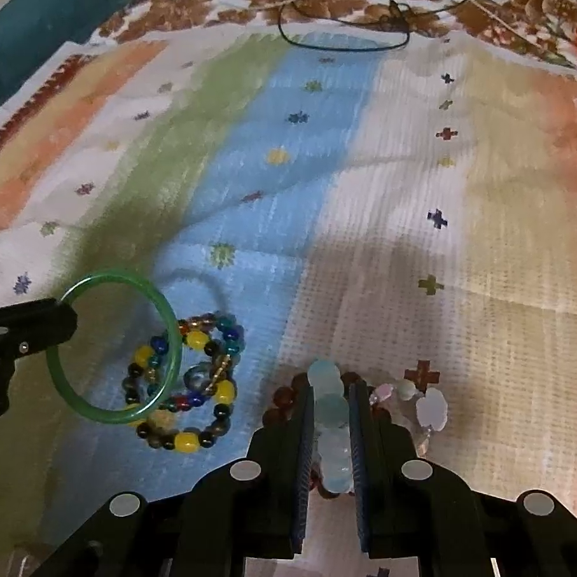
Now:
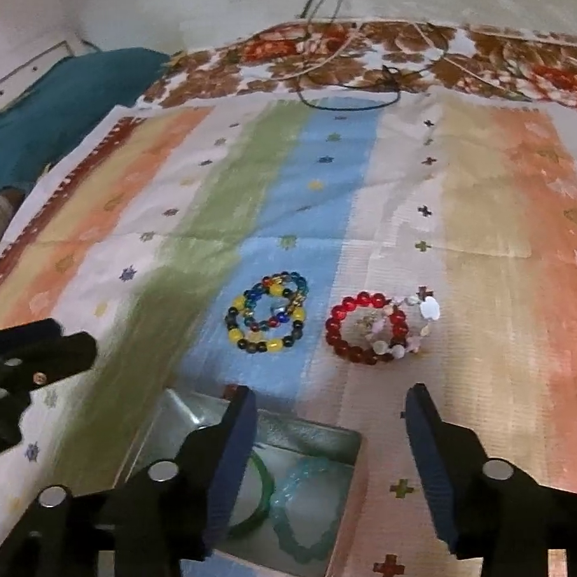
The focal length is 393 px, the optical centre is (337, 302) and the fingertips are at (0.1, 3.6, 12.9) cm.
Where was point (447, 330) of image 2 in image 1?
[455, 451]
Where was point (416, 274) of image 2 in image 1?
[416, 336]
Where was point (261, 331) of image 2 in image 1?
[170, 413]
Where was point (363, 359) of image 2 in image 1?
[317, 487]
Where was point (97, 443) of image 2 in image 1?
out of view
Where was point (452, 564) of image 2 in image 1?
out of view
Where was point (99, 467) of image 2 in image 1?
out of view
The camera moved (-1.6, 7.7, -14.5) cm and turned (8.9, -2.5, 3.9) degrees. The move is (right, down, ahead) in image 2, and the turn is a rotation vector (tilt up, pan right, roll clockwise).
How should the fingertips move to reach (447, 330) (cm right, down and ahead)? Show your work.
Match in image 1: (455, 451)
Lens distortion: significant, but it mostly cancels in the depth
With the camera's turn undone = (455, 451) rotated by (-8.9, 2.5, -3.9) degrees = (497, 519)
Disparity in y = 519 - 330 = 189 px
Pixels from centre = 519 - 302 = 217 px
Depth = (focal length * move down - pixels from centre * move ahead) / disparity = (393 * 7.7 - 217 * (-14.5)) / 189 = (3026.1 - (-3146.5)) / 189 = 6172.6 / 189 = 32.7 cm
Right of the camera: about 9.4 cm
Down from the camera: about 2.4 cm
Offset = (right, down, depth) - fingertips = (9.4, 2.4, 32.7) - (0.1, 3.6, 12.9) = (9.3, -1.2, 19.8) cm
Would closing now pinch that exact spot? no
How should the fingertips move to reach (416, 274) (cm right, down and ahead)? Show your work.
Match in image 1: (416, 336)
Lens distortion: small
With the camera's turn undone = (416, 336) rotated by (-8.9, 2.5, -3.9) degrees = (441, 393)
Disparity in y = 393 - 274 = 119 px
Pixels from centre = 393 - 302 = 91 px
Depth = (focal length * move down - pixels from centre * move ahead) / disparity = (393 * 7.7 - 91 * (-14.5)) / 119 = (3026.1 - (-1319.5)) / 119 = 4345.6 / 119 = 36.5 cm
Right of the camera = (x - centre x) * depth / focal length = (416 - 337) * 36.5 / 393 = 7.3 cm
Down from the camera = (y - centre y) * depth / focal length = (274 - 302) * 36.5 / 393 = -2.6 cm
Offset = (right, down, depth) - fingertips = (7.3, -2.6, 36.5) - (0.1, 3.6, 12.9) = (7.2, -6.2, 23.6) cm
Would closing now pinch that exact spot? no
